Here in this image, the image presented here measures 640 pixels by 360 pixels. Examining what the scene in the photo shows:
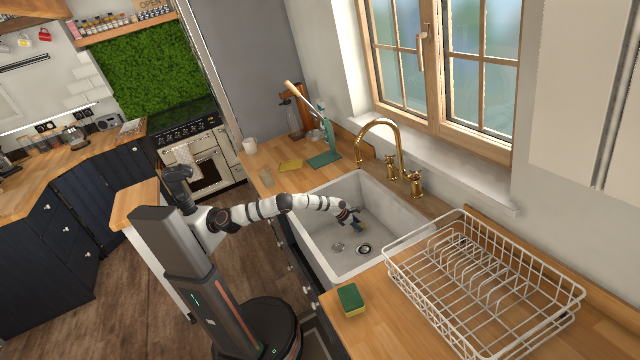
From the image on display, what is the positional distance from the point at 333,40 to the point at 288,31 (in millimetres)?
594

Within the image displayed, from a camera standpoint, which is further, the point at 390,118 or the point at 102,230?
the point at 102,230

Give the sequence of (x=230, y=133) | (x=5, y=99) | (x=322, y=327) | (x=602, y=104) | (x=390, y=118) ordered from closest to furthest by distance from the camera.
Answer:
1. (x=602, y=104)
2. (x=390, y=118)
3. (x=322, y=327)
4. (x=230, y=133)
5. (x=5, y=99)

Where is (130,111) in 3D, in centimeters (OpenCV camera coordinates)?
(-206.4, -74.6, 364.2)

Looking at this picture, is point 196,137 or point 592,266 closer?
point 592,266

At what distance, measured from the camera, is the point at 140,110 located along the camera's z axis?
3.669 meters

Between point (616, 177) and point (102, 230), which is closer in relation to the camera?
point (616, 177)

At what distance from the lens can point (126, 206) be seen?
199.4cm

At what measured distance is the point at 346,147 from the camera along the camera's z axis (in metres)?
1.943

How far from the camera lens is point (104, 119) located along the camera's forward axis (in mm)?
3498

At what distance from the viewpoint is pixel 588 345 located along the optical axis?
805 millimetres

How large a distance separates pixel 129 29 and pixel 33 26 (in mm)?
738

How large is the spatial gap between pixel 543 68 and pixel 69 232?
3.411m

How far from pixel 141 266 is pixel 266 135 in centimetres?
177.0

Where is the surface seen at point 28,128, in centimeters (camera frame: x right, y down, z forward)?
(-293.8, -51.9, 337.1)

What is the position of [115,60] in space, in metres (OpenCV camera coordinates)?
(-2.079, -1.215, 3.399)

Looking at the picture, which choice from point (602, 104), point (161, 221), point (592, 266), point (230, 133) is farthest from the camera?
point (230, 133)

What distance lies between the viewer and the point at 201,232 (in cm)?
141.0

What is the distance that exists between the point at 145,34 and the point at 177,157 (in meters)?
1.324

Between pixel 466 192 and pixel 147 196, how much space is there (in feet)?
5.862

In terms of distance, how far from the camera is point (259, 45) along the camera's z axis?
208.3 cm

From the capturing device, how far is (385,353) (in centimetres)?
90.6

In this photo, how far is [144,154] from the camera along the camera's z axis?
129.19 inches
